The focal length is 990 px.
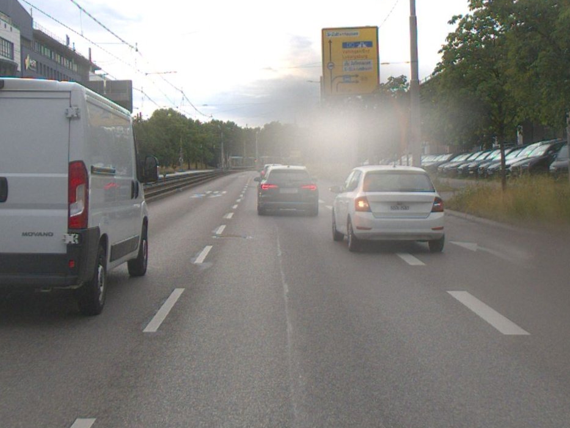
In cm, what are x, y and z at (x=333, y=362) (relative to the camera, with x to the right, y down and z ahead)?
(37, 109, 769)

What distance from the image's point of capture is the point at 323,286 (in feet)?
40.2

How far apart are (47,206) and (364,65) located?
49099 mm

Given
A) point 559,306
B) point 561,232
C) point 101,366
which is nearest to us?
point 101,366

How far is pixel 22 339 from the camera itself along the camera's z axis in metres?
8.48

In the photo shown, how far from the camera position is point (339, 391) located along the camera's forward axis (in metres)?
6.75

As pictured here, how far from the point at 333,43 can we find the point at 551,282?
4483cm

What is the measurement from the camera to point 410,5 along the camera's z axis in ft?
158

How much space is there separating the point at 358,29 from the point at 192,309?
4761 cm

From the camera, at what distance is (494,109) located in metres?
31.1

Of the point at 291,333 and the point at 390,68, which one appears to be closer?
the point at 291,333

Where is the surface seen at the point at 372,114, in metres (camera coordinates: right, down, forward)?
(4.57, -4.97, 51.42)

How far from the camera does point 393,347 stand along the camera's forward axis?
8.26 m

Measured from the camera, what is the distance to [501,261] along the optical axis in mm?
15451

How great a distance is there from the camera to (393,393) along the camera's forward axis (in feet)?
21.8

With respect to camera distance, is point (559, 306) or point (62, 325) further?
point (559, 306)

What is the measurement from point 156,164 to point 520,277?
198 inches

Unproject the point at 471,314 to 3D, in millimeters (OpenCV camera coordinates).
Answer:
(1889, 968, 10114)

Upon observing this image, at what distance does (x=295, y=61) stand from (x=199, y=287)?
150 ft

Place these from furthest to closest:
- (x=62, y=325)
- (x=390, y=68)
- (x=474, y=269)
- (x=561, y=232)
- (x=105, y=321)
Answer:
(x=390, y=68), (x=561, y=232), (x=474, y=269), (x=62, y=325), (x=105, y=321)

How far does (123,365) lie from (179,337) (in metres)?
1.22

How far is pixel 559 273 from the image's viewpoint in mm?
13817
